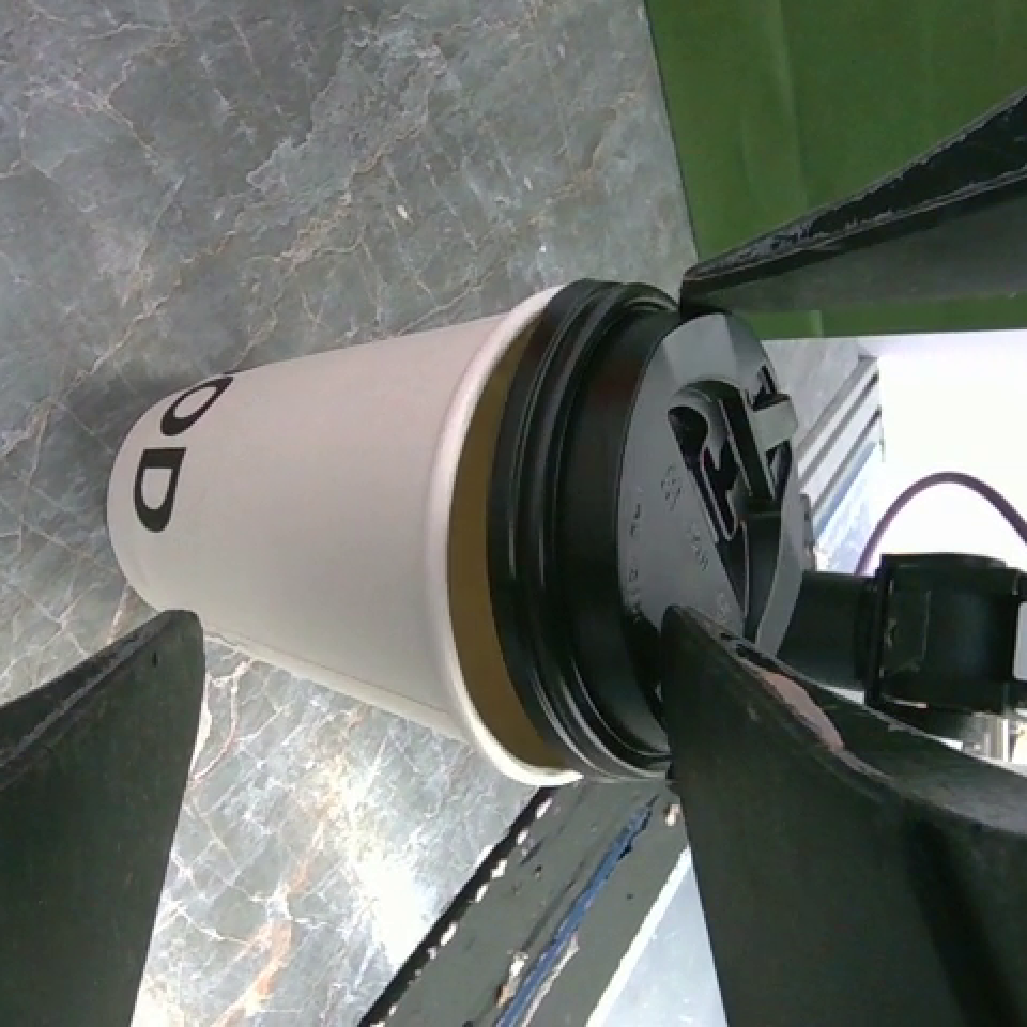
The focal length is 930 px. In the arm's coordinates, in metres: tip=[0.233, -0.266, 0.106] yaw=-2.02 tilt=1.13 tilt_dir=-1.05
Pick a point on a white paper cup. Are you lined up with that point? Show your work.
White paper cup: pixel (300, 476)
Going straight down, the gripper lands at: (426, 631)
Offset right in the picture ~ -0.005 m
Offset up in the picture ~ 0.025 m
Picture right, in the arm's axes = (cos(yaw), sin(yaw)) = (cos(-2.02), sin(-2.02)) = (-0.434, -0.901)
Picture up, in the arm's axes = (-sin(yaw), cos(yaw)) = (0.901, -0.434)
Move = offset right * picture right + offset up * picture up = -0.005 * (-0.434, -0.901) + 0.025 * (0.901, -0.434) = (0.025, -0.006) m
Target = tip + move = (0.233, -0.266) + (0.025, -0.006) = (0.258, -0.272) m
Length of the move = sqrt(0.025**2 + (-0.006)**2) = 0.026 m
Lined up (within 0.02 m)? 0.026 >= 0.02, so no
